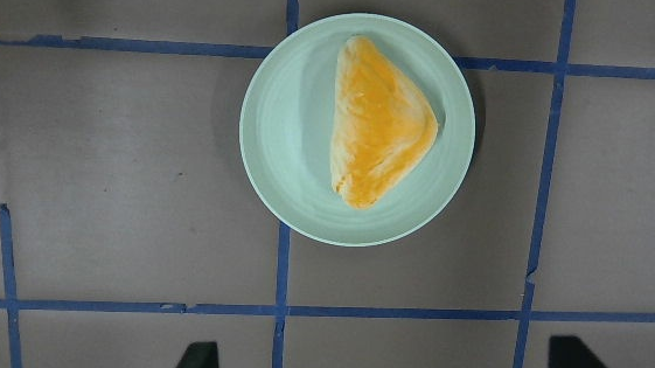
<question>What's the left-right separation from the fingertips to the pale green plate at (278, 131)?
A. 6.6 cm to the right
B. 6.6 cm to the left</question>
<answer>B. 6.6 cm to the left</answer>
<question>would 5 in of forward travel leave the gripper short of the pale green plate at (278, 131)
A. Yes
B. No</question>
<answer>A. Yes</answer>
